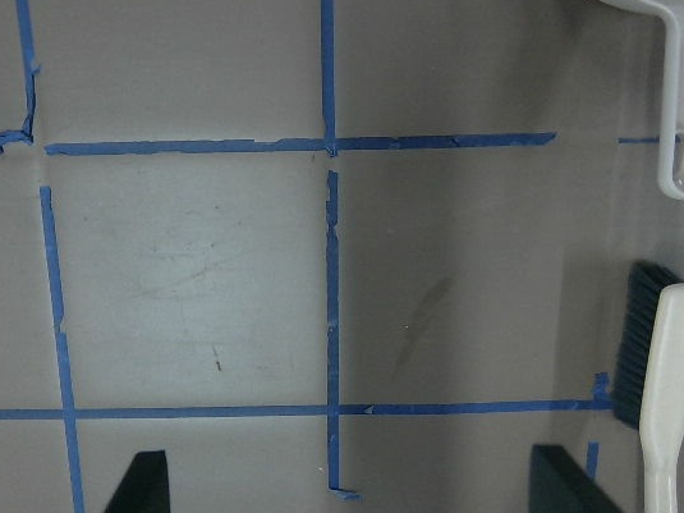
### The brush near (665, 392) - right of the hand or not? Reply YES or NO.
YES

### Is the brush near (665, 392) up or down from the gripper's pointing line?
down

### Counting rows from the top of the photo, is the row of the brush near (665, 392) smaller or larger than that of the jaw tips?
smaller

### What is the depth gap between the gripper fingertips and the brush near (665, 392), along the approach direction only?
31.0 cm

